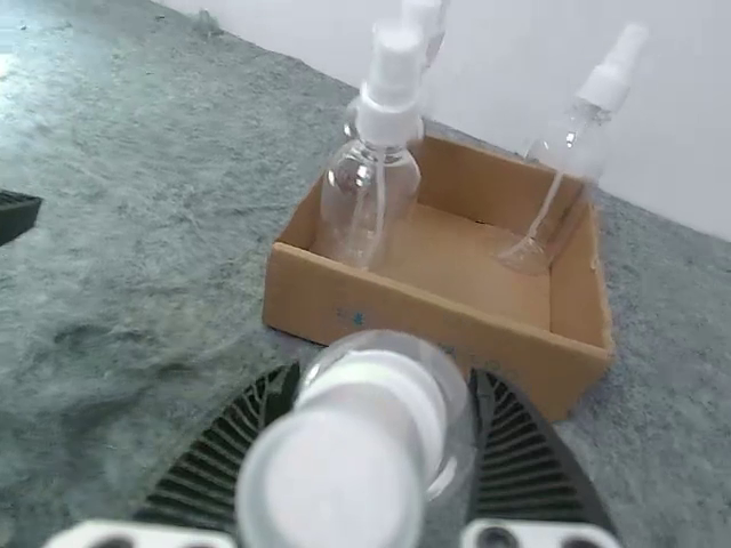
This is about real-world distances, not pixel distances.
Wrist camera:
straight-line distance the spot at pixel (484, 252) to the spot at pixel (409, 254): 6cm.
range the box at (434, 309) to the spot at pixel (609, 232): 26cm.
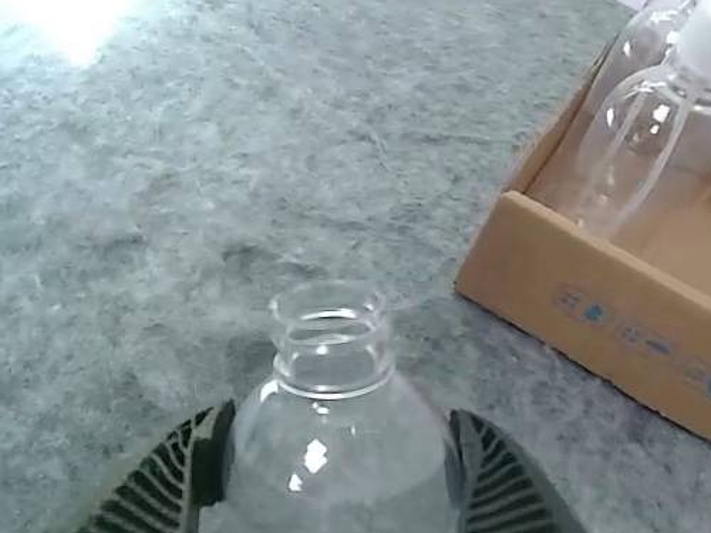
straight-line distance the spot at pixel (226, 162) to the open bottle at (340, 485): 21cm.
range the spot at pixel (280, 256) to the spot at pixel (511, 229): 9cm.
